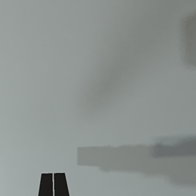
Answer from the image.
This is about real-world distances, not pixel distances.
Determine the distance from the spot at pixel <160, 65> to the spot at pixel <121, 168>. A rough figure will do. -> roughly 9 cm
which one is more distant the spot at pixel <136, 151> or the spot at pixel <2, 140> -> the spot at pixel <136, 151>
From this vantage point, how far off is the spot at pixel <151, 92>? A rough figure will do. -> roughly 17 cm
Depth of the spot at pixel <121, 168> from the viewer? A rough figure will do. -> roughly 18 cm
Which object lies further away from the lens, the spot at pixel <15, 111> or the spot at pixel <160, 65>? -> the spot at pixel <160, 65>
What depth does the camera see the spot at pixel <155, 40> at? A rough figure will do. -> roughly 16 cm
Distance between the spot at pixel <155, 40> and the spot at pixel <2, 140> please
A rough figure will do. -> roughly 14 cm
